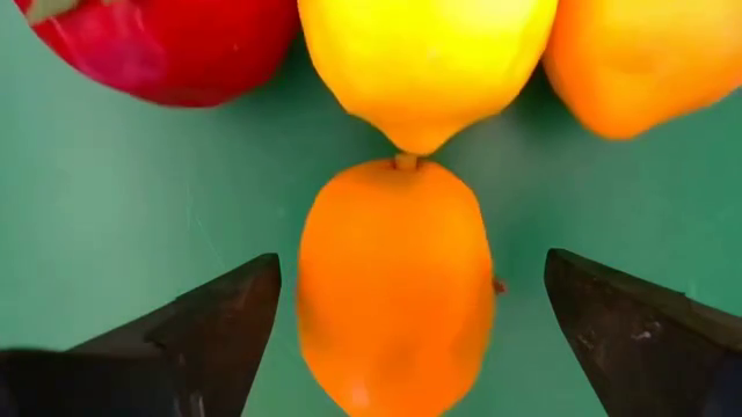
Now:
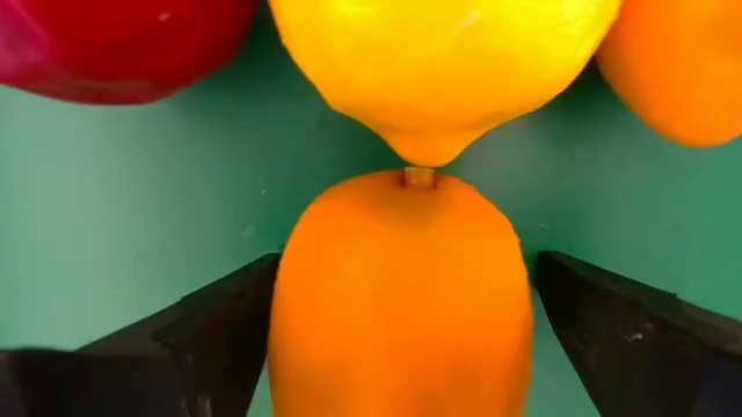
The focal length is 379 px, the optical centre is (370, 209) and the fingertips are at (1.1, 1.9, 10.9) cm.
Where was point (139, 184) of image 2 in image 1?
[203, 175]
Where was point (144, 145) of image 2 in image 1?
[207, 144]
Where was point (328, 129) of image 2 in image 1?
[345, 132]
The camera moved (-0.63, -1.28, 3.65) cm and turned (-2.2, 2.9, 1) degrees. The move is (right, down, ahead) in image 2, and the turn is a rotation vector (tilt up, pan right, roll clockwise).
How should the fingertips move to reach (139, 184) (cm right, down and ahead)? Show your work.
Match in image 1: (203, 175)
Lens distortion: small
Without the rotation = (203, 175) rotated by (2.2, -2.9, -1) degrees = (178, 162)
Parallax in x = 178 − 139 = 39 px
Pixels from centre = 178 − 370 = -192 px
Depth = (focal length × move right − pixels from centre × move ahead) ÷ parallax = (379 × (-0.63) − (-192) × 3.65) ÷ 39 = (-238.77 − (-700.8)) ÷ 39 = 462.03 ÷ 39 = 11.8 cm
Right of the camera = (x − centre x) × depth ÷ focal length = (139 − 370) × 11.8 ÷ 379 = -7.2 cm
Down from the camera = (y − centre y) × depth ÷ focal length = (184 − 209) × 11.8 ÷ 379 = -0.8 cm
From the fingertips = (right, down, depth) − fingertips = (-7.2, -0.8, 11.8) − (1.1, 1.9, 10.9) = (-8.3, -2.7, 0.9) cm
Would closing now pinch that exact spot? no
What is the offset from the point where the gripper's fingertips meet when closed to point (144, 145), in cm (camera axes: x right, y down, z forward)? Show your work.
Match in image 1: (207, 144)
Lens distortion: small
Without the rotation = (207, 144) rotated by (2.2, -2.9, -1) degrees = (181, 130)
Parallax in x = 181 − 144 = 37 px
Pixels from centre = 181 − 370 = -189 px
Depth = (focal length × move right − pixels from centre × move ahead) ÷ parallax = (379 × (-0.63) − (-189) × 3.65) ÷ 37 = (-238.77 − (-689.85)) ÷ 37 = 451.08 ÷ 37 = 12.2 cm
Right of the camera = (x − centre x) × depth ÷ focal length = (144 − 370) × 12.2 ÷ 379 = -7.3 cm
Down from the camera = (y − centre y) × depth ÷ focal length = (145 − 209) × 12.2 ÷ 379 = -2.1 cm
From the fingertips = (right, down, depth) − fingertips = (-7.3, -2.1, 12.2) − (1.1, 1.9, 10.9) = (-8.4, -4.0, 1.3) cm
Would closing now pinch that exact spot? no
